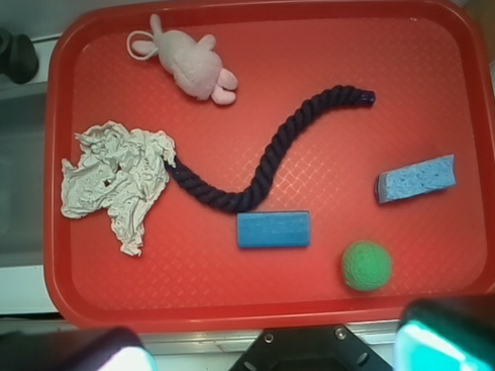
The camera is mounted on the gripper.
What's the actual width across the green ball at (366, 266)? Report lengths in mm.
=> Probably around 39 mm.
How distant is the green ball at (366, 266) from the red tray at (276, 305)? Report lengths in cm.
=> Close to 8.4 cm.
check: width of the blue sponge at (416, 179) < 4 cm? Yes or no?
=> yes
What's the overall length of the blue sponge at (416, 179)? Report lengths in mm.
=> around 69 mm
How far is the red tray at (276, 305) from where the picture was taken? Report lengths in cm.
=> Estimated at 28.7 cm.
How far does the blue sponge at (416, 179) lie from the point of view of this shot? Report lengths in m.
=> It's 0.281 m away.
